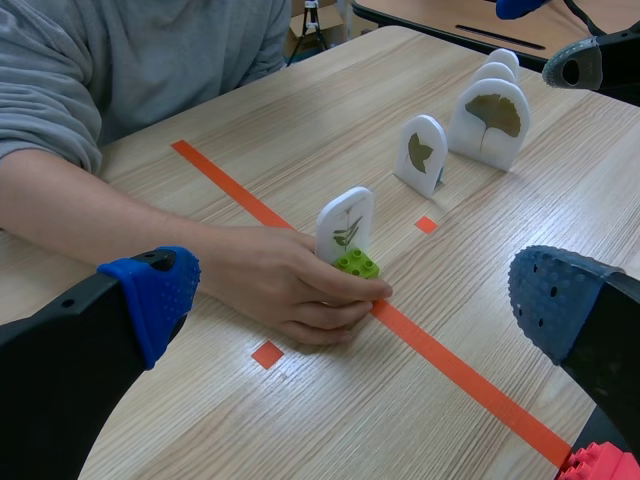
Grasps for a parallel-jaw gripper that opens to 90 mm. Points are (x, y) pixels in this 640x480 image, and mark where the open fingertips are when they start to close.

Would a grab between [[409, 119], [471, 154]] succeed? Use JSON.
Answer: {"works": false, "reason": "misses"}

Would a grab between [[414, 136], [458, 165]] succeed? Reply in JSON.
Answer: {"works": false, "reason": "finger_hits_object"}

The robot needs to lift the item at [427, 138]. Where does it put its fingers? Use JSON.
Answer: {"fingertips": [[394, 128], [455, 160]]}

